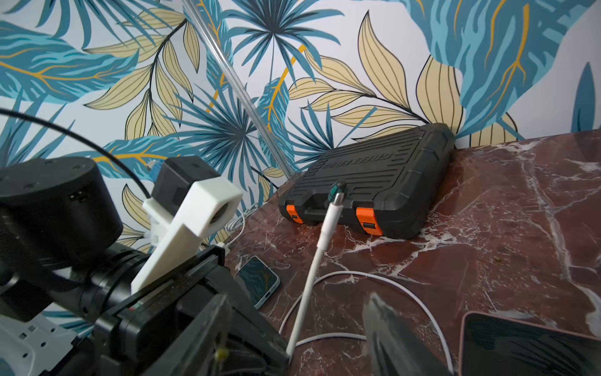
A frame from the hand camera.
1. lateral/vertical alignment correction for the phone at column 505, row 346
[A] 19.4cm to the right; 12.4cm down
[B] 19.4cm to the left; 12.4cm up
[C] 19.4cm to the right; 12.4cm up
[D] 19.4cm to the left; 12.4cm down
A
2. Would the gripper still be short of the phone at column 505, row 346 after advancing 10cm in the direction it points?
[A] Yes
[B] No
B
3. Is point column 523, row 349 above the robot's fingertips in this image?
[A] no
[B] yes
A
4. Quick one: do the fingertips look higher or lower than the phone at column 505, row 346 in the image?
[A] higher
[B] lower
A
